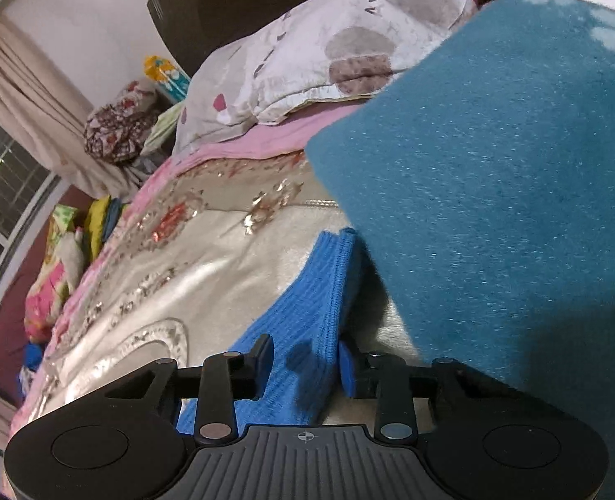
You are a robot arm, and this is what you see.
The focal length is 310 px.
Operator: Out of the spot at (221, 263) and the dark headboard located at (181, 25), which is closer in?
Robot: the spot at (221, 263)
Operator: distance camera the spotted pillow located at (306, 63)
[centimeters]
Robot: 28.9 cm
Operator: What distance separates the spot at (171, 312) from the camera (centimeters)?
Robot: 30.7 cm
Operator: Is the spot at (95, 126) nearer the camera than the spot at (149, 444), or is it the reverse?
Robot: the spot at (149, 444)
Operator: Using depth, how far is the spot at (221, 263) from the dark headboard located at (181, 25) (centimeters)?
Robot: 106.4 cm
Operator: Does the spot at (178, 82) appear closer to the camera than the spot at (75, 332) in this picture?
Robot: no
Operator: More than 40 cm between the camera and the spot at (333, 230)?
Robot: no
